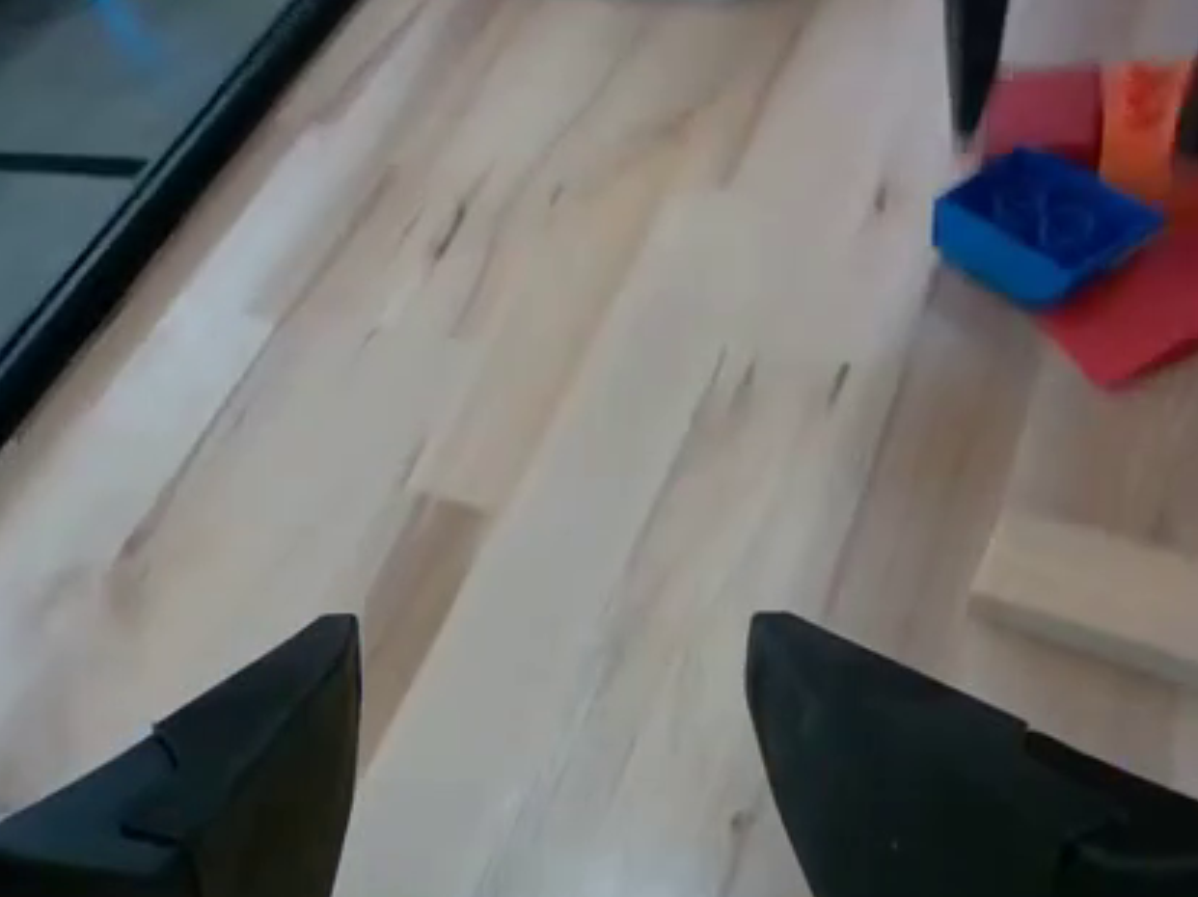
Would the orange block at (1141, 85) have a bigger row number than the blue block at (1040, 227) in an image array where row 0 is the top? no
If the camera turned away from the blue block at (1040, 227) by mistake, from which edge of the view would the blue block at (1040, 227) leave, right or left? right
Between the orange block at (1141, 85) and the image centre, which has the larger pixel x-coordinate, the object or the centre? the object
